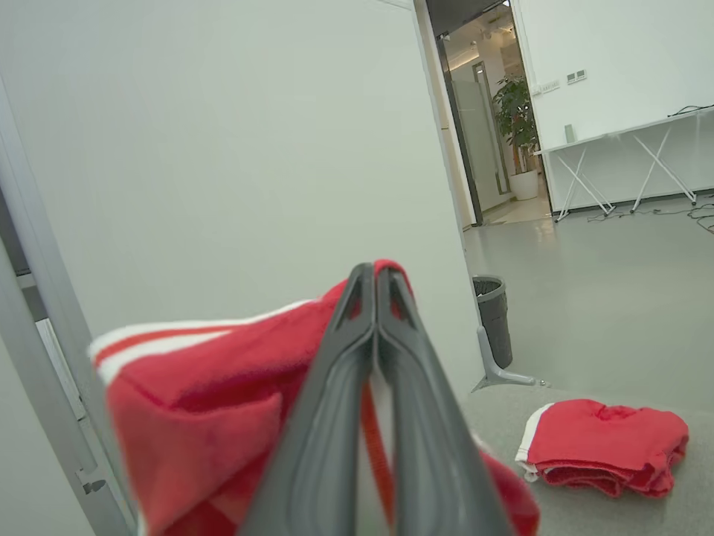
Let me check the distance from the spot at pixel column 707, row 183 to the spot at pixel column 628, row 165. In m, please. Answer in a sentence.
The segment joining the spot at pixel column 707, row 183 and the spot at pixel column 628, row 165 has a length of 0.64 meters.

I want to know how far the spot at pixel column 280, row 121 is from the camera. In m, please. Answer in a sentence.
Measured from the camera, the spot at pixel column 280, row 121 is 0.69 meters away.

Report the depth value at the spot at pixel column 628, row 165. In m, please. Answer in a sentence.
Seen from the camera, the spot at pixel column 628, row 165 lies at a depth of 3.17 meters.

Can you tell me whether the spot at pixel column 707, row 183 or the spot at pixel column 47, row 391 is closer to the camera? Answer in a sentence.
Of the spot at pixel column 707, row 183 and the spot at pixel column 47, row 391, the camera is closer to the spot at pixel column 47, row 391.

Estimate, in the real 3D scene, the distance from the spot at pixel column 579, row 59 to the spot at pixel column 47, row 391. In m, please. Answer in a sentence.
The straight-line distance between the spot at pixel column 579, row 59 and the spot at pixel column 47, row 391 is 3.85 meters.

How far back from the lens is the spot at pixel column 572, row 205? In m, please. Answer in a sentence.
The distance from the camera to the spot at pixel column 572, row 205 is 3.47 meters.

